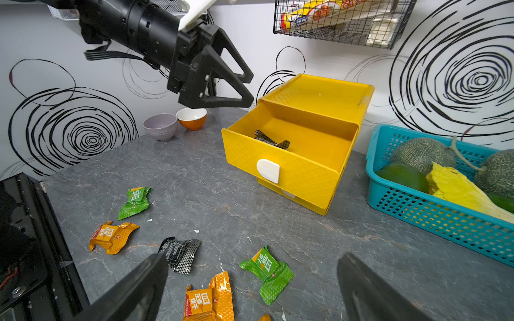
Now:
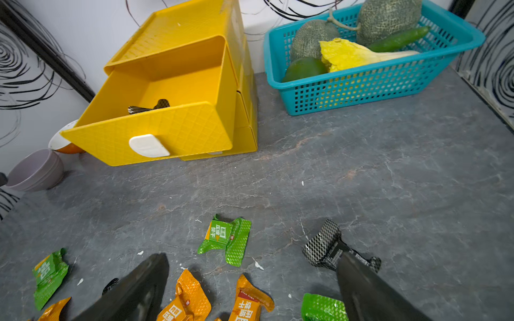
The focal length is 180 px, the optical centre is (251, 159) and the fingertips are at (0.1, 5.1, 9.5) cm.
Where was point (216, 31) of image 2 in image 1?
[353, 118]
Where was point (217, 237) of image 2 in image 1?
[262, 265]
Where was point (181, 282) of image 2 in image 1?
[217, 279]
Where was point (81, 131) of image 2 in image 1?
[235, 135]
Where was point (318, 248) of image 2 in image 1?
out of view
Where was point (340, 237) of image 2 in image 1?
out of view
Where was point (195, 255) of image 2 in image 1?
[235, 265]
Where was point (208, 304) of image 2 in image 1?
[232, 316]
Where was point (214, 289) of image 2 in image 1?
[238, 307]
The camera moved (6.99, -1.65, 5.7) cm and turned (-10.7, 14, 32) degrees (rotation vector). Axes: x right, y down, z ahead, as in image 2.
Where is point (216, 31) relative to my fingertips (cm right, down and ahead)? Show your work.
In image 1: (353, 118)
Lens distortion: small
Without the rotation = (353, 118) rotated by (10.7, -14, -32) degrees = (264, 50)
Parallax in x = 264 - 216 = 48 px
Pixels from centre = 264 - 251 = 13 px
Depth = (focal length * move right - pixels from centre * move ahead) / parallax = (180 * 6.99 - 13 * 5.7) / 48 = (1258.2 - 74.1) / 48 = 1184.1 / 48 = 24.7 cm
Right of the camera ≈ -4.9 cm
Down from the camera ≈ -16.4 cm
Offset = (right, down, depth) - fingertips = (-4.9, -16.4, 24.7) - (0.1, 5.1, 9.5) = (-5.0, -21.5, 15.2) cm
Would the fingertips close on that exact spot? no
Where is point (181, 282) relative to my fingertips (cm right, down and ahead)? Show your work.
In image 1: (217, 279)
Lens distortion: small, but non-square pixels can throw off triangulation
Depth by eye ≈ 27.5 cm
Right of the camera ≈ -10.7 cm
Down from the camera ≈ 17.5 cm
Offset = (right, down, depth) - fingertips = (-10.7, 17.5, 27.5) - (0.1, 5.1, 9.5) = (-10.8, 12.4, 18.0) cm
Would the fingertips close on that exact spot? no
